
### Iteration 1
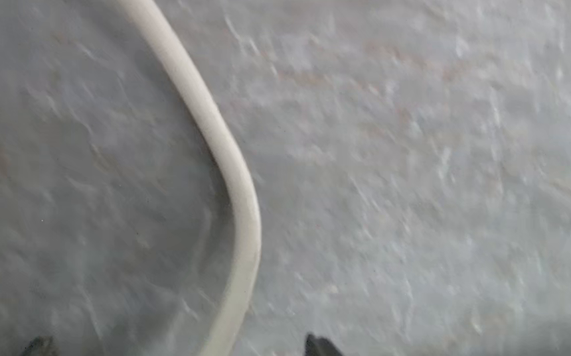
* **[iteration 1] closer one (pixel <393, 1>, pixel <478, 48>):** pixel <393, 1>
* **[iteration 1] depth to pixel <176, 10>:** 0.106 m

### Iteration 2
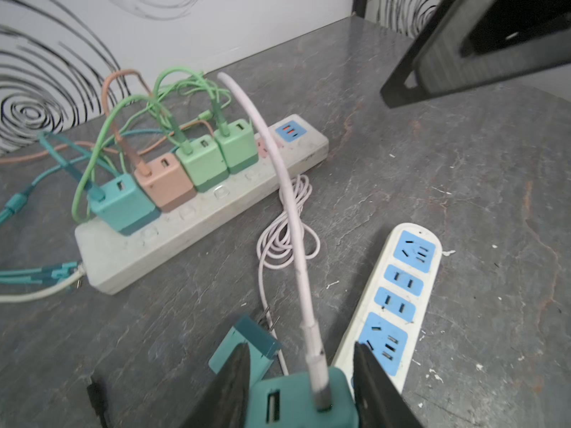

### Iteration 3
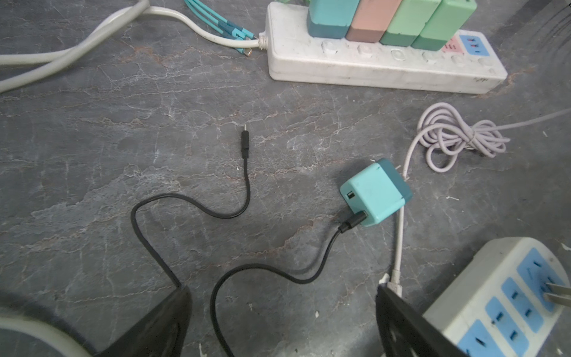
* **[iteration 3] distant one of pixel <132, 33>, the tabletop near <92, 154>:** pixel <132, 33>
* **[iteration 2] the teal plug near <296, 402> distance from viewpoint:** 0.083 m
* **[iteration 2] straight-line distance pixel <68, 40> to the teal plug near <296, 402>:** 0.563 m
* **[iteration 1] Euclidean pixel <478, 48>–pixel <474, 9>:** 0.014 m
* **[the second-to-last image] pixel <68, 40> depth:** 0.403 m
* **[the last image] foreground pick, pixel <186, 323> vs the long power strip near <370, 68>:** pixel <186, 323>
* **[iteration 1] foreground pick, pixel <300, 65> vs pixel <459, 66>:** pixel <300, 65>
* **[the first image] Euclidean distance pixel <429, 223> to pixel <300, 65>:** 0.069 m
